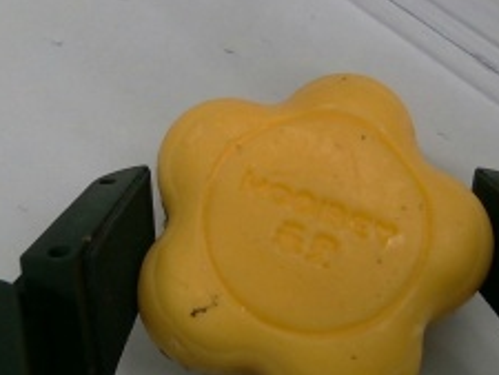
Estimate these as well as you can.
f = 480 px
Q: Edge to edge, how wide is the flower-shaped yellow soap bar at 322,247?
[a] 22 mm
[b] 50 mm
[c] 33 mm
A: b
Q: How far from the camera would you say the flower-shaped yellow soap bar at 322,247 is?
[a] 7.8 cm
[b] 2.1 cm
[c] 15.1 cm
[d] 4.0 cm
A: a
